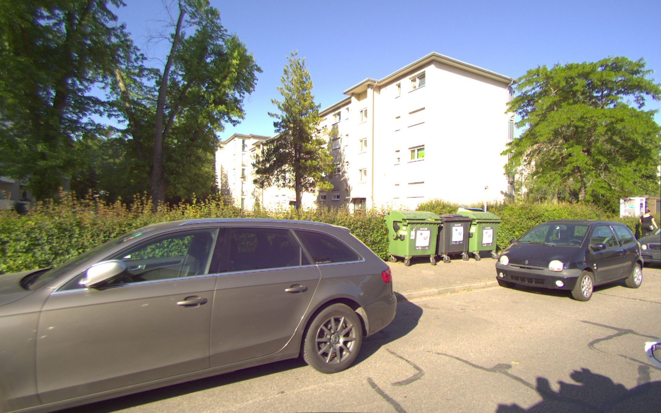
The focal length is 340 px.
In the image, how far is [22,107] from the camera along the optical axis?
14.2 m

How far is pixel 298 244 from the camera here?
330cm

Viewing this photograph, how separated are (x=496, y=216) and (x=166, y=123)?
59.7ft

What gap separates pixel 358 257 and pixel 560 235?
17.6 ft

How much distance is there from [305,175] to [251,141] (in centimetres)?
2807

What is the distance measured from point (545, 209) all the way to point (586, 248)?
8.27m

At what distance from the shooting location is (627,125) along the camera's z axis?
17817 mm

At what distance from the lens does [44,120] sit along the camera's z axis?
14313 mm

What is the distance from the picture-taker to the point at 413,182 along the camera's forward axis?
26.1 m

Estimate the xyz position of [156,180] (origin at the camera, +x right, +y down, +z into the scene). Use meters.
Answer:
(-9.88, -1.51, 18.94)

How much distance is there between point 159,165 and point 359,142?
18.1m

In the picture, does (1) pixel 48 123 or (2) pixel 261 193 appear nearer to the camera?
(1) pixel 48 123

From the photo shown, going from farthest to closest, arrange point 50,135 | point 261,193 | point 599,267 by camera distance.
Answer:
point 261,193
point 50,135
point 599,267

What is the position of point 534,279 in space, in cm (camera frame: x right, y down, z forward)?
(383, 129, 644)

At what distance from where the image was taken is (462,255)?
10.3 metres

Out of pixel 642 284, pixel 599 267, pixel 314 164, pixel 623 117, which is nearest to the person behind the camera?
pixel 599 267

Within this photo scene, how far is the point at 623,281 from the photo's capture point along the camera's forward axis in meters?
7.42

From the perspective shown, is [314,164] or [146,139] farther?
[314,164]

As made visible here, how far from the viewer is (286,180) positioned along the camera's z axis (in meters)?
32.7

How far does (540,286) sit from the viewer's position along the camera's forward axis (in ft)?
23.3

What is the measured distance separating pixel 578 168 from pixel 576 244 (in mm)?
18491

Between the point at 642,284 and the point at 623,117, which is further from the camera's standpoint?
the point at 623,117

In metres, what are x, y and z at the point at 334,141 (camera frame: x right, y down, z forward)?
(0.13, -6.94, 36.61)
